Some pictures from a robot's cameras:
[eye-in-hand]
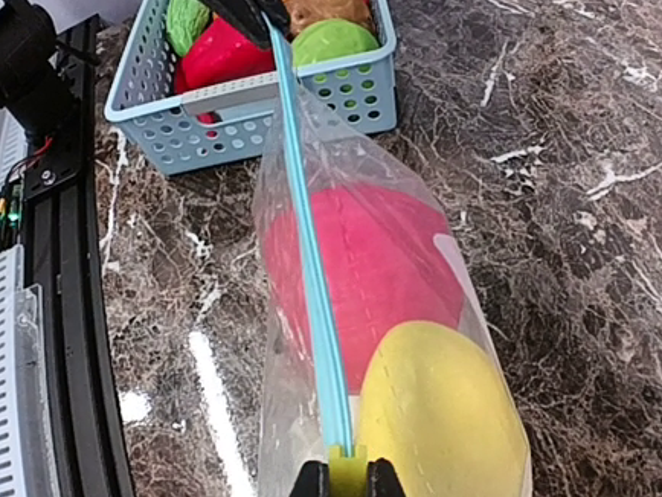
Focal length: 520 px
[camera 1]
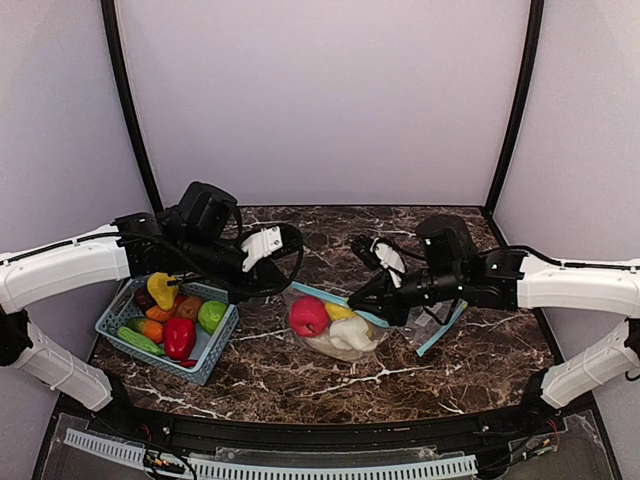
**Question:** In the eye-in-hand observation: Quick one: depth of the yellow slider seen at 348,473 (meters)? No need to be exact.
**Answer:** 0.09 m

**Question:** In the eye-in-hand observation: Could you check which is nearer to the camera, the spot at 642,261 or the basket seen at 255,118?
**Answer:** the spot at 642,261

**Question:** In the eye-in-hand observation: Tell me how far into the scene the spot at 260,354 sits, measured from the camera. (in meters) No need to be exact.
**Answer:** 0.32 m

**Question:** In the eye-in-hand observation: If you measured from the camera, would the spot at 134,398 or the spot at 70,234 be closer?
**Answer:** the spot at 134,398

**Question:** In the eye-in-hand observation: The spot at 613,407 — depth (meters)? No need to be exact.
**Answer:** 0.25 m

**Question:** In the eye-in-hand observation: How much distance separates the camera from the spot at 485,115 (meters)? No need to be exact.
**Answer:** 0.37 m

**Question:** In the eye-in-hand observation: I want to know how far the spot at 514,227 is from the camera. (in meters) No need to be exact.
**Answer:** 0.32 m

